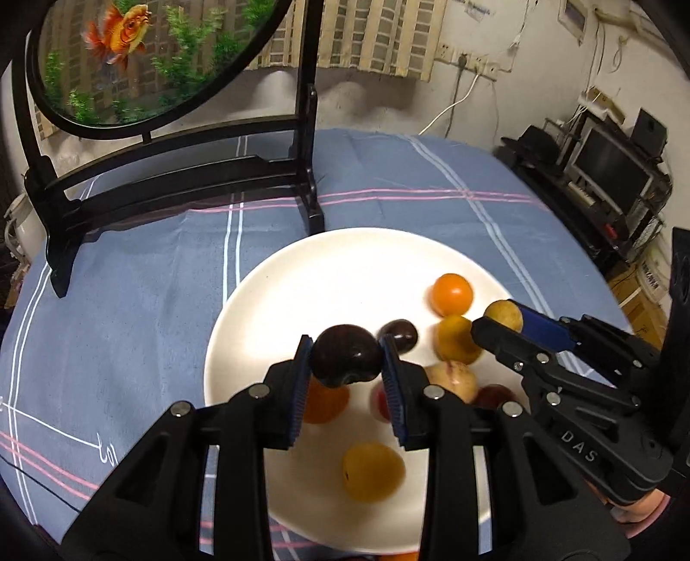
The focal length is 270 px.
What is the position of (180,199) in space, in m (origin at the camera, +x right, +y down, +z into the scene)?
(-0.185, -0.085, 0.250)

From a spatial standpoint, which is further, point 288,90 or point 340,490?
point 288,90

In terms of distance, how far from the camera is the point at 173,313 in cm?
19.1

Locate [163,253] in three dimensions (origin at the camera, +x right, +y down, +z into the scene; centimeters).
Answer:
(-19.0, -2.2, 23.1)

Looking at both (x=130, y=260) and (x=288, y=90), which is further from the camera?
(x=288, y=90)

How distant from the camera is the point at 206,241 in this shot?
0.25 m

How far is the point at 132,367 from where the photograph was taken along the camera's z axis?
15.4cm

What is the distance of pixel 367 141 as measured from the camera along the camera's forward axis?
417mm

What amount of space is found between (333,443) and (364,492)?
46mm

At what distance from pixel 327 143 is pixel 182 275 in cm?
30.6

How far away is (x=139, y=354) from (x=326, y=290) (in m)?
0.17

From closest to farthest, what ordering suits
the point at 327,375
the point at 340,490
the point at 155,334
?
the point at 327,375 → the point at 340,490 → the point at 155,334

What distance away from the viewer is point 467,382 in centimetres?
14.5

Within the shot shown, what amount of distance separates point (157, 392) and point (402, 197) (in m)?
0.33

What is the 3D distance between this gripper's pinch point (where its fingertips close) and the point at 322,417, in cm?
5.2

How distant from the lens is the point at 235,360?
0.16m

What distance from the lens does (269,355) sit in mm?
179

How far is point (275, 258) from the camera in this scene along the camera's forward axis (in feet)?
0.67

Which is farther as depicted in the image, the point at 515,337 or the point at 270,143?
the point at 270,143

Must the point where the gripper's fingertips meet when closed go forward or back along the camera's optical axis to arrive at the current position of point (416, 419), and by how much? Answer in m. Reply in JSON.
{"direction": "back", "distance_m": 0.062}

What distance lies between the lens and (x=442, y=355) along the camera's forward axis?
0.18m

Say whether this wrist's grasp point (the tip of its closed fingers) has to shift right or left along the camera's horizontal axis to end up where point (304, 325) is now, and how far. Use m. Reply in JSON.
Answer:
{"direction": "left", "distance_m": 0.030}

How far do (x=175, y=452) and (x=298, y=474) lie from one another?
0.12 m

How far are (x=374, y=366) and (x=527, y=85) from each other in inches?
55.05

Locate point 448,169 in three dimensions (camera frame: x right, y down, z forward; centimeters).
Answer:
(16.6, -16.7, 37.9)

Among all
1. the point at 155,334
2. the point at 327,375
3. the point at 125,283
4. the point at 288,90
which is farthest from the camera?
the point at 288,90

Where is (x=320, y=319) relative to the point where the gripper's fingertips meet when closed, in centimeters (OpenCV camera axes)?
(-1.9, 0.1, 7.4)
